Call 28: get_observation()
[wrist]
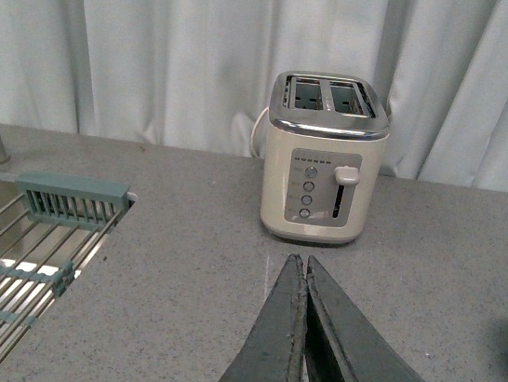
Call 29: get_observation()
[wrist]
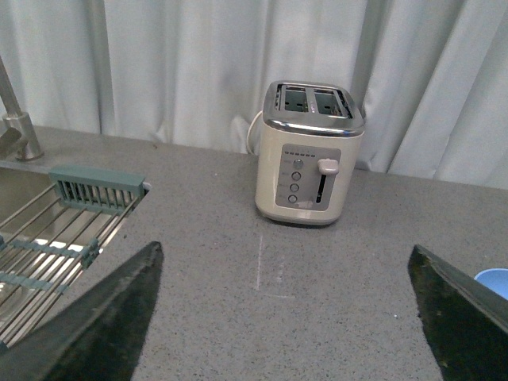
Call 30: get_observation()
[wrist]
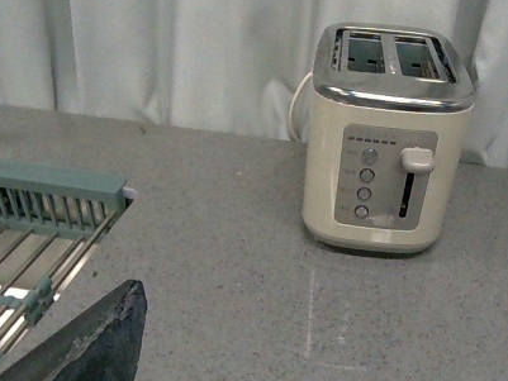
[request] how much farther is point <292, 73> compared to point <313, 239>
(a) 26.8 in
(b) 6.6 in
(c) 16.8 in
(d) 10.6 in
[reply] (b)
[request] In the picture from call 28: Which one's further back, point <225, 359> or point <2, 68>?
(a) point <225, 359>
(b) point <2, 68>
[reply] (b)
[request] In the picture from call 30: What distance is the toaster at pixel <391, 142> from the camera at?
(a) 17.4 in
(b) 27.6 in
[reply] (a)
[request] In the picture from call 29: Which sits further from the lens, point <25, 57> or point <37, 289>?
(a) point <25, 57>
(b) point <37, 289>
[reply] (a)
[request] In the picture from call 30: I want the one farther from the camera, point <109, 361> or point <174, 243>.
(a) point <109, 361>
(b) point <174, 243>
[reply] (b)
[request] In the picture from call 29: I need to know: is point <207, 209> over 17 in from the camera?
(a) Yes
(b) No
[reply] (a)
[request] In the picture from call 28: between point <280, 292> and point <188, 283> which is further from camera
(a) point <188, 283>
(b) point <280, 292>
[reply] (a)
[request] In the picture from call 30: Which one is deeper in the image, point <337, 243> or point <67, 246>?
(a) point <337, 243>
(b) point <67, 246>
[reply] (b)
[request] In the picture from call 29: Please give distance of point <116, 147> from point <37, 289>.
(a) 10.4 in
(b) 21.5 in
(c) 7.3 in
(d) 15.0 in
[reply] (d)
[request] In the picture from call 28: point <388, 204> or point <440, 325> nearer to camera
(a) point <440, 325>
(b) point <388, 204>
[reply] (a)
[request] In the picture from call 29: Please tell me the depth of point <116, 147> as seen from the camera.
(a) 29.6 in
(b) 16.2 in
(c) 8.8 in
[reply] (a)
